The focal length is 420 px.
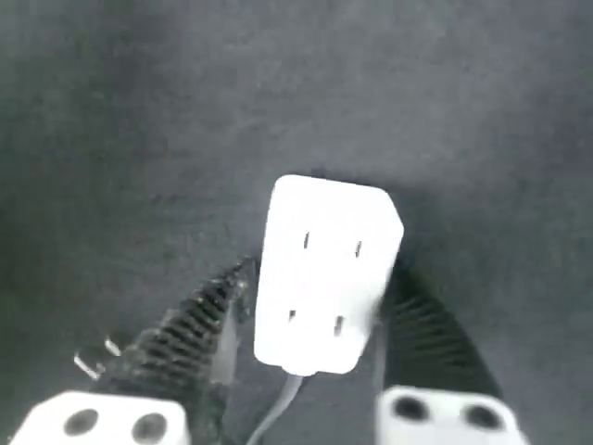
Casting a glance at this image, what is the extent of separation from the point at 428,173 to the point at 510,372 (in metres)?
0.07

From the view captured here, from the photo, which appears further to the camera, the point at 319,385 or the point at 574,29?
the point at 319,385

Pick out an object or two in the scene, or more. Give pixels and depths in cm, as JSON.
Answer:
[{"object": "outlet block", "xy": [326, 273], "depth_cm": 10.2}]

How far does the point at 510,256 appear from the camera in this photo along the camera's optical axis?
113 millimetres

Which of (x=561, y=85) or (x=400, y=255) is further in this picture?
(x=400, y=255)

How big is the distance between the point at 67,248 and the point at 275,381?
0.07m

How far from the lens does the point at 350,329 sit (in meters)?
0.11

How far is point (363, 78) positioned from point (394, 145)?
0.02m

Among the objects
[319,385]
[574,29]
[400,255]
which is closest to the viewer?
[574,29]

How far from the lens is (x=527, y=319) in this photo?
121 mm

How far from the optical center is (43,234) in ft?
0.38

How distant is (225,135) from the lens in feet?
0.34

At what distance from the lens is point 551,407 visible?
13.6 cm

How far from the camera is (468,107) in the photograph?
0.319ft

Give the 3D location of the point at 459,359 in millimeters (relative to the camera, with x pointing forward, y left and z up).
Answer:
(89, -35, -29)

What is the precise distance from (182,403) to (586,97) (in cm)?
10.8

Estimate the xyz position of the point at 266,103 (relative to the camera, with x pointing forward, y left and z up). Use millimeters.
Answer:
(99, 6, 27)

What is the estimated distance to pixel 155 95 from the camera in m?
0.10
